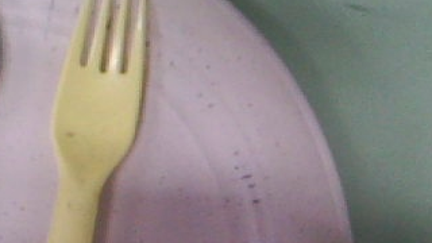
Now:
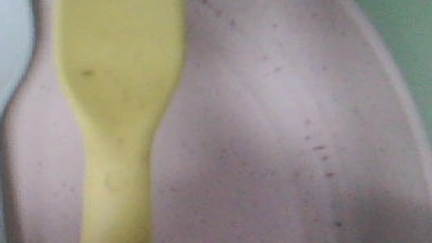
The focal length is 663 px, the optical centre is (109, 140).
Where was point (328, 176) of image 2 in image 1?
[254, 202]
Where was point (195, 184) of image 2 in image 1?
[135, 208]
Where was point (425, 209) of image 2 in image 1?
[336, 232]
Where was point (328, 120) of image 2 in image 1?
[255, 152]
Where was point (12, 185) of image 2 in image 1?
out of view
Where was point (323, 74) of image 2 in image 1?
[249, 111]
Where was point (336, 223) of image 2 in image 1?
out of view
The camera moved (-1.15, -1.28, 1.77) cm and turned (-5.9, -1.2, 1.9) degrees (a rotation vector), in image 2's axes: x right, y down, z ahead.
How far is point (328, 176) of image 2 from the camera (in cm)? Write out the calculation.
Same point in image 1: (254, 202)
Lens distortion: small
Without the rotation = (254, 202) rotated by (5.9, 1.2, -1.9) degrees = (269, 129)
Parallax in x = 269 - 328 = -59 px
Pixels from centre = 269 - 109 = 160 px
Depth = (focal length * move right - pixels from centre * move ahead) / parallax = (663 * (-1.15) - 160 * 1.77) / (-59) = (-762.45 - 283.2) / (-59) = -1045.65 / (-59) = 17.7 cm
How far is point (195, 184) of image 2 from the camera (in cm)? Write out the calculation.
Same point in image 1: (135, 208)
Lens distortion: small
Without the rotation = (135, 208) rotated by (5.9, 1.2, -1.9) degrees = (150, 138)
Parallax in y = 138 - 184 = -46 px
Pixels from centre = 138 - 140 = -2 px
Depth = (focal length * move down - pixels from centre * move ahead) / parallax = (663 * (-1.28) - (-2) * 1.77) / (-46) = (-848.64 - (-3.54)) / (-46) = -845.1 / (-46) = 18.4 cm
